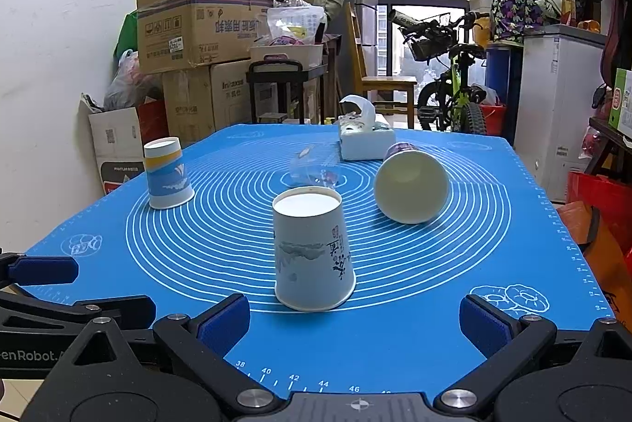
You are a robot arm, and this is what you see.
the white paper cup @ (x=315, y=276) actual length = 0.095 m
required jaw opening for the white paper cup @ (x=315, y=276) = 0.055 m
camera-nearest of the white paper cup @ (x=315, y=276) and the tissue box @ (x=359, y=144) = the white paper cup
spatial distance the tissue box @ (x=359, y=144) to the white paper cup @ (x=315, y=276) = 0.343 m
